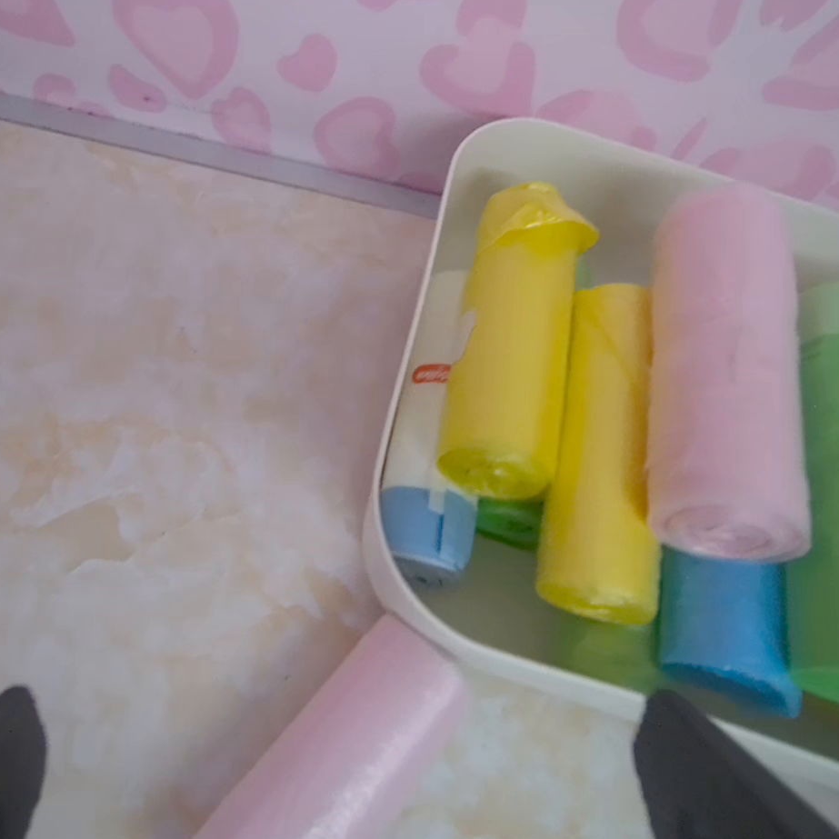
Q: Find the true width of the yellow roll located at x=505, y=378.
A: About 4.1 centimetres.
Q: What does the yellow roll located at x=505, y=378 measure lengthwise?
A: About 13.6 centimetres.
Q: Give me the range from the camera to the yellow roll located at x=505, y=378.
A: About 24.2 centimetres.
